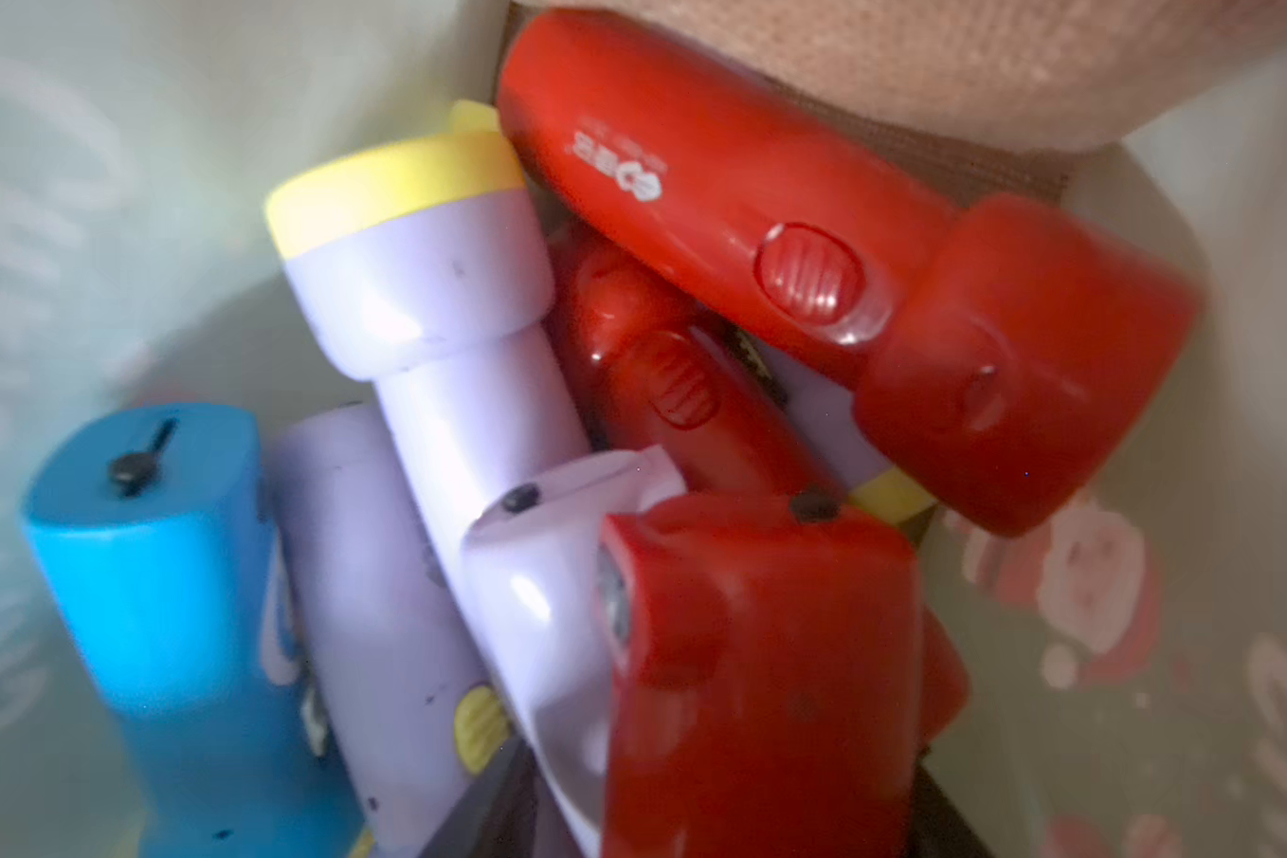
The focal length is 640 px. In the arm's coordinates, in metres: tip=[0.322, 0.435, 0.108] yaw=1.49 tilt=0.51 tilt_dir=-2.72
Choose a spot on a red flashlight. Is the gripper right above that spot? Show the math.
Red flashlight: pixel (753, 731)
Going straight down, the gripper lands at: (704, 775)
Offset right in the picture ≈ 0.012 m
Offset up in the picture ≈ 0.020 m
Picture right, in the arm's axes = (cos(yaw), sin(yaw)) = (cos(1.49), sin(1.49)) = (0.081, 0.997)
Picture up, in the arm's axes = (-sin(yaw), cos(yaw)) = (-0.997, 0.081)
Move = offset right * picture right + offset up * picture up = 0.012 * (0.081, 0.997) + 0.020 * (-0.997, 0.081) = (-0.019, 0.014) m
New position = tip + move = (0.322, 0.435) + (-0.019, 0.014) = (0.303, 0.449) m
Length of the move = sqrt((-0.019)^2 + 0.014^2) = 0.024 m
Lined up (within 0.02 m)? 0.024 >= 0.02, so no
